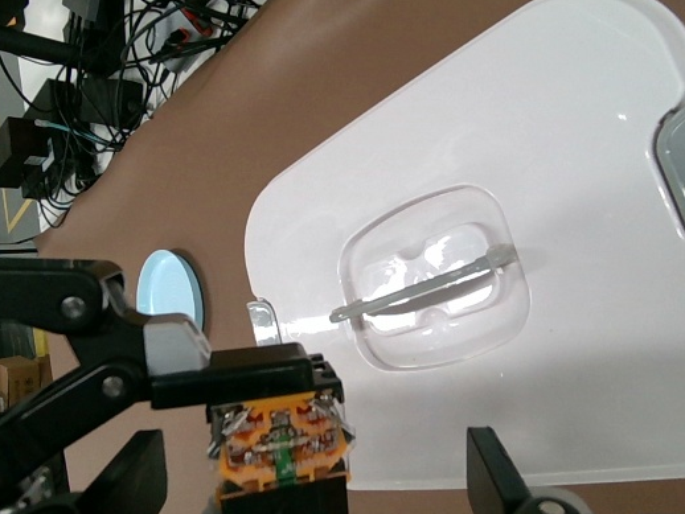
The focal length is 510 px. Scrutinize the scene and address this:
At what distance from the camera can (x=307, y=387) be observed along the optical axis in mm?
123

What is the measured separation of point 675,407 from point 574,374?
0.141ft

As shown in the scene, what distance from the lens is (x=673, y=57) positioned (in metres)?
0.213

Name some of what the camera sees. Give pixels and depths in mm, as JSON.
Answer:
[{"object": "small black-and-orange blocky switch", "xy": [282, 440], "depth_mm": 125}]

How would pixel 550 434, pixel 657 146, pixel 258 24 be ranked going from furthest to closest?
pixel 258 24 → pixel 550 434 → pixel 657 146

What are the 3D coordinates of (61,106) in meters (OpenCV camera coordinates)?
(-0.569, -0.306, 1.034)

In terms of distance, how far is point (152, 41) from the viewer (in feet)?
2.595

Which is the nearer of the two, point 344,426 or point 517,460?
point 344,426

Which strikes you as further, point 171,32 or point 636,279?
point 171,32

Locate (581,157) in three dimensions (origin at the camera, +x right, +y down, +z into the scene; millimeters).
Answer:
(113, -47, 240)

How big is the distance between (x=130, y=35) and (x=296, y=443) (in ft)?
3.037

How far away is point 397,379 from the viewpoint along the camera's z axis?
32.3 cm

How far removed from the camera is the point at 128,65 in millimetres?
895

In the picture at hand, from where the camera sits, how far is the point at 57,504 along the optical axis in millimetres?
109

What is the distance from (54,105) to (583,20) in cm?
108.5

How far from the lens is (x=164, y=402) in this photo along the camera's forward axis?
12.7 cm

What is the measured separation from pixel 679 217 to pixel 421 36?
0.338 m

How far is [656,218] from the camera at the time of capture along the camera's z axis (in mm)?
219
